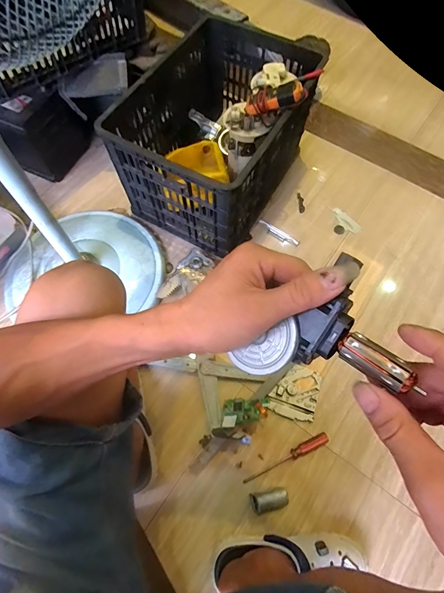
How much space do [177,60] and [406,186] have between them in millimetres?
708

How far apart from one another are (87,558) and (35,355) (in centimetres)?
25.1

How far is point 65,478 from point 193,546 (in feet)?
1.370

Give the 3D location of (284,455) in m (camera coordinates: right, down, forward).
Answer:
(0.129, 0.327, 0.653)

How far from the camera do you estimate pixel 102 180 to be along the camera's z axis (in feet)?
2.961

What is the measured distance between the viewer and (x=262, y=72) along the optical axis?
2.386ft

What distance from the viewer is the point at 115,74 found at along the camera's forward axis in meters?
0.745

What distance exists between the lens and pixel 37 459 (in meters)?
0.300

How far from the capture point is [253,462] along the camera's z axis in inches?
25.53

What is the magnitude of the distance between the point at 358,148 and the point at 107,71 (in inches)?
29.07

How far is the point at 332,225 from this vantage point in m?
0.865

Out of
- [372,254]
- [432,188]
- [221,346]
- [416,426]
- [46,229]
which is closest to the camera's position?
[416,426]

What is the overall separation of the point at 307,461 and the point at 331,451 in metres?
0.054

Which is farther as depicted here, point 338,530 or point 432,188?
point 432,188

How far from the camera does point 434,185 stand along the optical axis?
3.031 ft

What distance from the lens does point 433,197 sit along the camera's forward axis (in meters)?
0.908

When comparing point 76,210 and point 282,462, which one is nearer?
point 282,462

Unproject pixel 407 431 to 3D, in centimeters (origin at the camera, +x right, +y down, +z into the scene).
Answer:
(10.7, 7.8, 18.3)

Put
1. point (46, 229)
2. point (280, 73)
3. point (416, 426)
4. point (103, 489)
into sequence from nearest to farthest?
point (416, 426) → point (103, 489) → point (46, 229) → point (280, 73)

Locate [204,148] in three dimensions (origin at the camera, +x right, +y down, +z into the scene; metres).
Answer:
(-0.049, -0.413, 0.883)

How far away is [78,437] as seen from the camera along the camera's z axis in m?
0.317

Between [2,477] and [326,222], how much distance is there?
84.5cm
